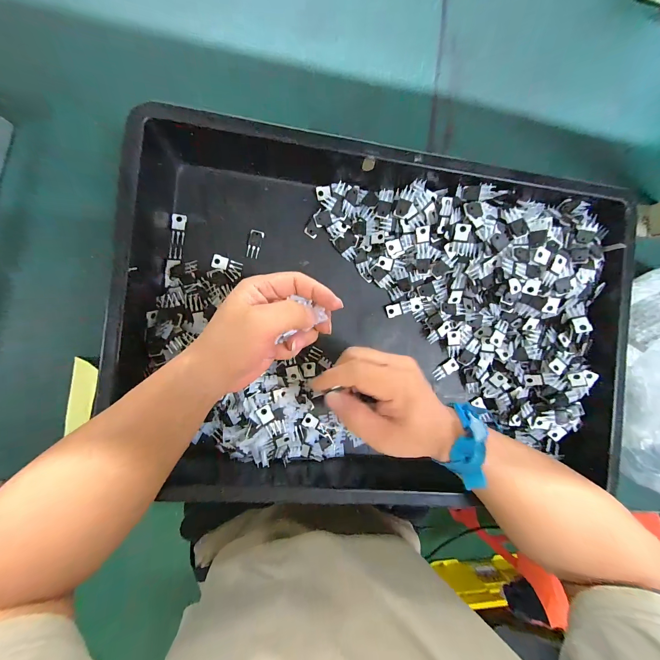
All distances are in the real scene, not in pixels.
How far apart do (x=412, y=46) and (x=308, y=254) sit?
32.6 cm

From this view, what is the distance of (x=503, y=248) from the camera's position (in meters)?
0.317

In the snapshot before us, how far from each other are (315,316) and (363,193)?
0.649 feet

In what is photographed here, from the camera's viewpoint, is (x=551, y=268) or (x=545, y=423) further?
(x=545, y=423)

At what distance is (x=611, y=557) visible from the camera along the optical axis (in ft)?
0.834

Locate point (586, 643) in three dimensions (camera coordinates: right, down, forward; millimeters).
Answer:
(195, 239, 221)

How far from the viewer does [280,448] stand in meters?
0.334

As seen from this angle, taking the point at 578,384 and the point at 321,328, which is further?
the point at 578,384

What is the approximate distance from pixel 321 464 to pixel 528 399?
10.77 inches

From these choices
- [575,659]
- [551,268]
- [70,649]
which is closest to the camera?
[70,649]

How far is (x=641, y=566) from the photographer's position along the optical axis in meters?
0.249

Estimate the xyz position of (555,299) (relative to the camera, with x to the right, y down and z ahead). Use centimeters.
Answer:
(25.8, -3.4, 33.1)

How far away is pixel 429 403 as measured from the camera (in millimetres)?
245

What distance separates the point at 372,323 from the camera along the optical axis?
0.375 metres

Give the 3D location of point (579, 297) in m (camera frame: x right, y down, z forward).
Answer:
(0.295, -0.038, 0.343)

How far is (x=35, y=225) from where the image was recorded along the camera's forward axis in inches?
13.79

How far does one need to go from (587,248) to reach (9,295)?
668mm

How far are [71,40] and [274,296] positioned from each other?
1.382 feet

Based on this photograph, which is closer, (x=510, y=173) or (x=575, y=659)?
(x=575, y=659)

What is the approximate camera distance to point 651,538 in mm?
258

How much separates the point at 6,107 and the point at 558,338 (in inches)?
26.66

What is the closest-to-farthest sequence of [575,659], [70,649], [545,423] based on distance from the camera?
1. [70,649]
2. [575,659]
3. [545,423]

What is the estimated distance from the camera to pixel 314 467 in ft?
1.141
